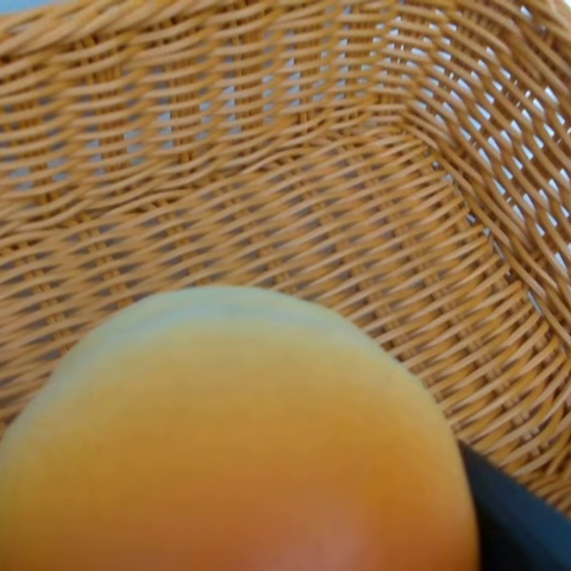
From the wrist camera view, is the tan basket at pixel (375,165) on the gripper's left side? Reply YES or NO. NO.
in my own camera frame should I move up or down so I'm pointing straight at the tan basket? Up.
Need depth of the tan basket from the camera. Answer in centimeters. 26.7 centimeters.
